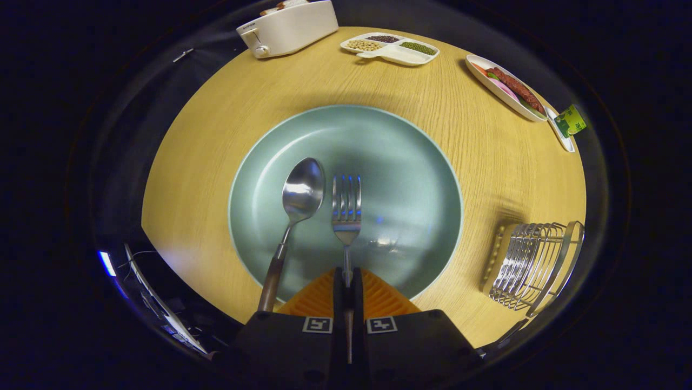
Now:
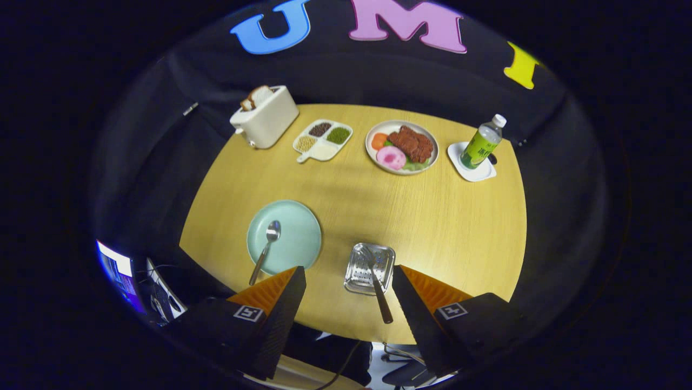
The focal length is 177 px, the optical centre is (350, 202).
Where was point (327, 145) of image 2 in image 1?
[405, 52]
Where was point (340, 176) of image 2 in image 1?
[446, 91]
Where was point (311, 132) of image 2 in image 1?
[370, 38]
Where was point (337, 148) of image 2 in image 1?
[424, 57]
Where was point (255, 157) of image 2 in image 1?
[264, 68]
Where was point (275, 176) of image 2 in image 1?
[305, 81]
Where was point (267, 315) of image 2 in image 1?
on the gripper
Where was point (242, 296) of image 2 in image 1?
on the gripper
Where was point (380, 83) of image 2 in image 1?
out of view
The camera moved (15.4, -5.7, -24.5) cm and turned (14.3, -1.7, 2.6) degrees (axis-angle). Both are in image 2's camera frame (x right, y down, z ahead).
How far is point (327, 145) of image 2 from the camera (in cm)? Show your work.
Same point in image 1: (405, 52)
Lens distortion: too large to triangulate
Estimated depth ≈ 48.6 cm
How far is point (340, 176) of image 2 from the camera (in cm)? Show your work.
Same point in image 1: (446, 91)
Lens distortion: too large to triangulate
Estimated depth ≈ 44.6 cm
